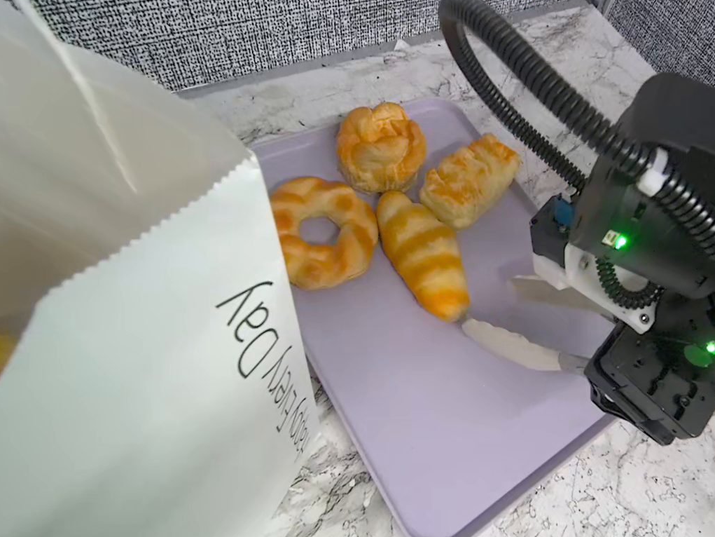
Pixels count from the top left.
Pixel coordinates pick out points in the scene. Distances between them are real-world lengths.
The distance from point (468, 335) to point (571, 52) is 18 inches.
The z-distance from the camera to point (571, 52) is 25 inches.
From where the picture was taken, point (117, 296) is about 5 inches away.
Looking through the camera, point (709, 520) is about 13 inches away.
In the depth comparison of point (45, 474) and point (468, 335), the closer one is point (45, 474).
